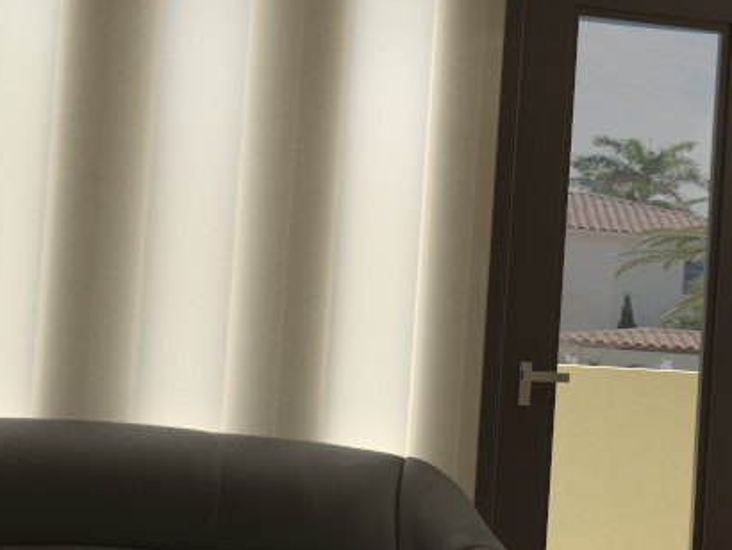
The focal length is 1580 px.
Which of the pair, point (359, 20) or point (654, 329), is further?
point (654, 329)

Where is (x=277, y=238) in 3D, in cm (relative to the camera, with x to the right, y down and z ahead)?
(-25, -11, 453)

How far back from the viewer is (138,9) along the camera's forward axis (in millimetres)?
4396

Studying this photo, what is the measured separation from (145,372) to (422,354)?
32.3 inches

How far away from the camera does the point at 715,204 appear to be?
5.03 metres

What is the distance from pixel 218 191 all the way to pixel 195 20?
490mm

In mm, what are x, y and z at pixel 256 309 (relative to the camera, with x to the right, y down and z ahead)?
(-314, 99, 4508)

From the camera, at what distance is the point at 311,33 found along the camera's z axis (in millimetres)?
4553

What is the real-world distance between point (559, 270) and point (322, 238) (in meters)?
0.78

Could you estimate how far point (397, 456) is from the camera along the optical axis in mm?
4432

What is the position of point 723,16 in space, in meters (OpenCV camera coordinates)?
(1.11, -0.81, 5.01)

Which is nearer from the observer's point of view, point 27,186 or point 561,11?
point 27,186

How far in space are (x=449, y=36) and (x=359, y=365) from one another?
1003 millimetres

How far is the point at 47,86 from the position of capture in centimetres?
432

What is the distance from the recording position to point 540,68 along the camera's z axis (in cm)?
482

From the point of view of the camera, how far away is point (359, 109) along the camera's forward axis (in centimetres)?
460

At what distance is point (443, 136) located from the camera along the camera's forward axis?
468cm

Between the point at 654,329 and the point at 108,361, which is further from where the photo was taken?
the point at 654,329

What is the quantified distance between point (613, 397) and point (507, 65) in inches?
42.1

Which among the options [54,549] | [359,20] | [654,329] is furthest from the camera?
[654,329]

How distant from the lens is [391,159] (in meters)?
4.63

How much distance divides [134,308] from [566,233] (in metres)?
1.37

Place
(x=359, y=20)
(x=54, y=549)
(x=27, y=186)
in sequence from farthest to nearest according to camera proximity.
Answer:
(x=359, y=20), (x=27, y=186), (x=54, y=549)
